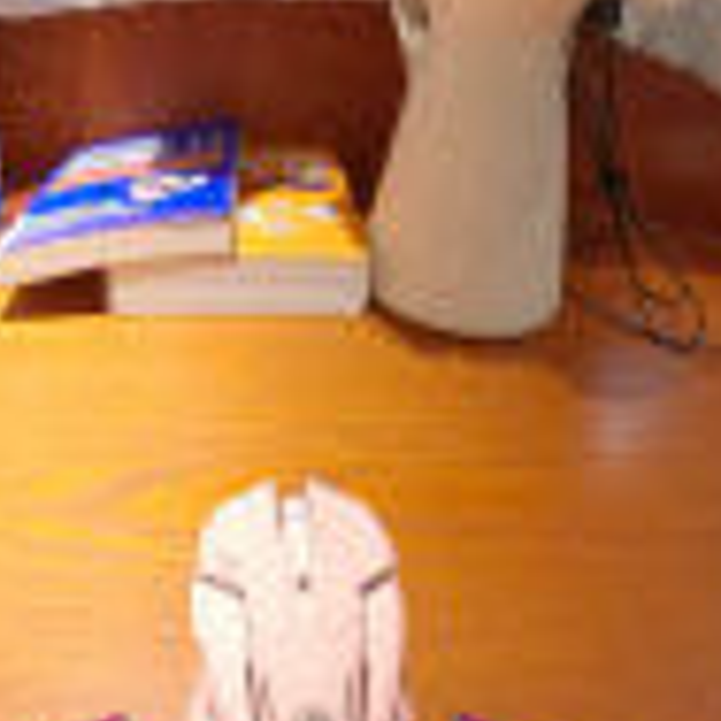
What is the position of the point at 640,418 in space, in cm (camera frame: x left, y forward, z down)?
(-15.5, 34.6, 2.7)

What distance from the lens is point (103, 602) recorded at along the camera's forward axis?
0.218m

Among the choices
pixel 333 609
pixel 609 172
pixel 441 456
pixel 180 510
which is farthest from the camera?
pixel 609 172

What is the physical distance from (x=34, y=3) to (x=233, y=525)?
417 mm

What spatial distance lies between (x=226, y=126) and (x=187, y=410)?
0.948ft

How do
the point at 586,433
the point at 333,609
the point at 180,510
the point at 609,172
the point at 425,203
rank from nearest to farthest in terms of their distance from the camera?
the point at 333,609 < the point at 180,510 < the point at 586,433 < the point at 425,203 < the point at 609,172

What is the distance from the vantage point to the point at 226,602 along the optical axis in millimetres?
187

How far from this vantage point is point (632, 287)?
19.06 inches

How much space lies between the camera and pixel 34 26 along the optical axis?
1.465 feet

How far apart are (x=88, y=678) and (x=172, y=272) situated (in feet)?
0.771

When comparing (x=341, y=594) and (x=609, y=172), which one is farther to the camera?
(x=609, y=172)

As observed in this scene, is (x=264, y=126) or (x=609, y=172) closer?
(x=609, y=172)

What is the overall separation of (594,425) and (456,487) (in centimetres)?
9.7

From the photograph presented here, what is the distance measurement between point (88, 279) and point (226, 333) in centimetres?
11.8

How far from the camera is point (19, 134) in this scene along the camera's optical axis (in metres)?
0.493

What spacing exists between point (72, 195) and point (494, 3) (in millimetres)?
285

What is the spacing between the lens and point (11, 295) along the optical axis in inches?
15.53

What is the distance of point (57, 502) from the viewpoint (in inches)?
10.05

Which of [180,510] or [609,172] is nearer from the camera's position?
[180,510]

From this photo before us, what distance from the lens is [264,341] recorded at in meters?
0.369

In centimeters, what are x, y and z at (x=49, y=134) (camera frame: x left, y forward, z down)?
(25.1, 50.0, -20.0)

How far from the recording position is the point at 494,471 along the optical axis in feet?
0.978

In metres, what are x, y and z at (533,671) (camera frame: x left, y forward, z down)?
(-0.064, 0.214, 0.106)
